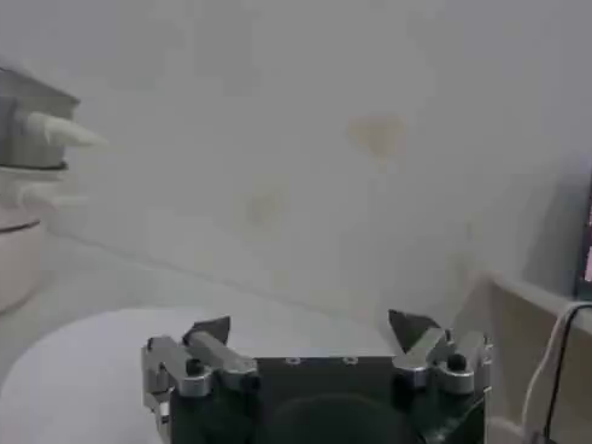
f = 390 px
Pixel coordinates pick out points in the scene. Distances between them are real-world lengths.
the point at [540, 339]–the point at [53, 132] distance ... 61.8 centimeters
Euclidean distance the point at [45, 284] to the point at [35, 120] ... 22.8 centimeters
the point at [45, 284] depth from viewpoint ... 47.1 centimeters
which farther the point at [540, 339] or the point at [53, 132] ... The point at [540, 339]
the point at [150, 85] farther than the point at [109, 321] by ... 26.6 centimeters
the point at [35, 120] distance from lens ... 33.4 centimeters
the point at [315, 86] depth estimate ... 64.7 centimeters
